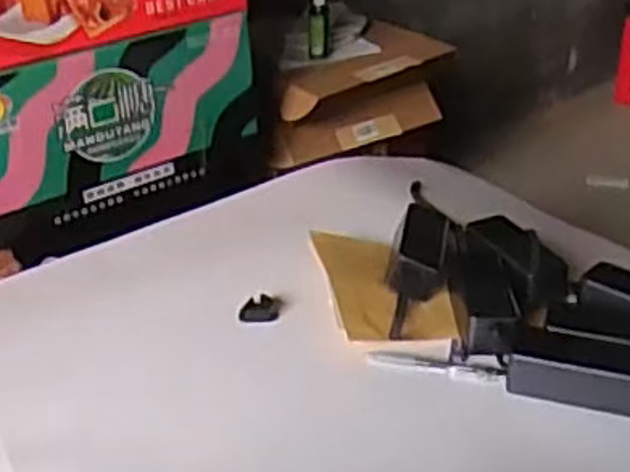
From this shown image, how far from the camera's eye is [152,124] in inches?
55.41

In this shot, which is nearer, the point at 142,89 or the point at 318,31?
the point at 142,89

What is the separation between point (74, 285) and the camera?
3.712 ft

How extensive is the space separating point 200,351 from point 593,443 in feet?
1.33

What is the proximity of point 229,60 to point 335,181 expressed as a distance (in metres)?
0.31

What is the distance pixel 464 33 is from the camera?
2.21 m

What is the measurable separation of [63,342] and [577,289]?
55.7 cm

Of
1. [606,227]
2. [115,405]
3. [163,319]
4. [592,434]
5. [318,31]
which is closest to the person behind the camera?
[592,434]

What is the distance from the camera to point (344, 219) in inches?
46.28

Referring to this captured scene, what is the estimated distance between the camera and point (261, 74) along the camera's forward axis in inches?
67.80

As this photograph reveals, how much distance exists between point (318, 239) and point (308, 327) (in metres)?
0.13

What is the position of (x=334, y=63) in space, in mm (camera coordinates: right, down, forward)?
(34, -303, 1611)

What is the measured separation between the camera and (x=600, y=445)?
79.5cm

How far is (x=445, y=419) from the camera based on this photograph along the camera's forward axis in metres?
0.84

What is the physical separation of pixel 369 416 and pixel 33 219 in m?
0.72

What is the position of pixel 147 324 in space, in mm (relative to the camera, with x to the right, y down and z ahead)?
(-188, 100, 1024)

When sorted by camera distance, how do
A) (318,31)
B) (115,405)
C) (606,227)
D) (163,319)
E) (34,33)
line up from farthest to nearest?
(606,227)
(318,31)
(34,33)
(163,319)
(115,405)

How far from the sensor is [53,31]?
126.7cm

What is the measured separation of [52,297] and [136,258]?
12.5 cm

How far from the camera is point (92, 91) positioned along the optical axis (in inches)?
52.36

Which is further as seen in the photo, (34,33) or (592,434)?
(34,33)

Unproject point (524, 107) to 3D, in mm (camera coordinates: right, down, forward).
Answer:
(558, -344, 2458)

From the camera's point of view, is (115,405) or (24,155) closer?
(115,405)
